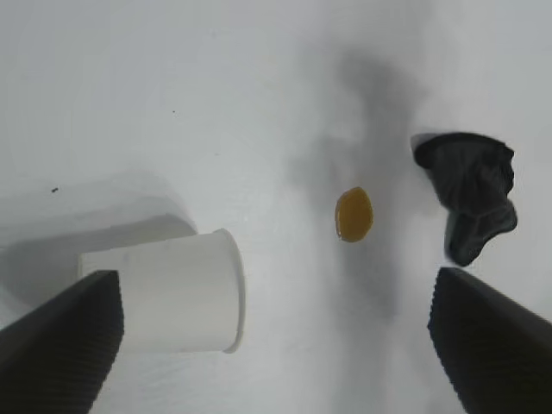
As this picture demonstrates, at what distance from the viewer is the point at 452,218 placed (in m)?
0.453

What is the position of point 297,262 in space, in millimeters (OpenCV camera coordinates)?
(13, 52, 342)

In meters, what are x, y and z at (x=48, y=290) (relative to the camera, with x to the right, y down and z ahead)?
(-0.124, 0.051, 0.240)

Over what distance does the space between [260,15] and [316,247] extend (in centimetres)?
17.4

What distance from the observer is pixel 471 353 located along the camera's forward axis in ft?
0.339

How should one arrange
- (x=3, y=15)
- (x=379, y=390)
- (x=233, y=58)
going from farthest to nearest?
1. (x=379, y=390)
2. (x=233, y=58)
3. (x=3, y=15)

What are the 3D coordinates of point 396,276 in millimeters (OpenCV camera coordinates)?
(106, 75, 413)

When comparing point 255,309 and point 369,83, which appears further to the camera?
point 369,83

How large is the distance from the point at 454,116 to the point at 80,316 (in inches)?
16.28

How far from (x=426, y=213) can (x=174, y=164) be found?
0.259 metres

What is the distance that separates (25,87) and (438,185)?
343 mm

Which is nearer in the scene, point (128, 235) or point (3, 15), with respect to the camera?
point (3, 15)

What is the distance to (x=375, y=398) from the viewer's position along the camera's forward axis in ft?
1.357

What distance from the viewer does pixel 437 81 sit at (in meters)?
0.417

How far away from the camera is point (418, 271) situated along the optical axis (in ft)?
1.416

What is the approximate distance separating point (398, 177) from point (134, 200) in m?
0.237

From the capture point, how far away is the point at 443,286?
0.116m

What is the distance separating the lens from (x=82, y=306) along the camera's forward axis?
3.95 inches

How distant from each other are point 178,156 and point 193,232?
5.0 cm

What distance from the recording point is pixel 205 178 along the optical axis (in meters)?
0.288

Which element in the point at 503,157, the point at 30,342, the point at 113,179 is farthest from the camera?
the point at 503,157

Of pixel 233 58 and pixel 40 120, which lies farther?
pixel 233 58

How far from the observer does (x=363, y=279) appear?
38.8 centimetres
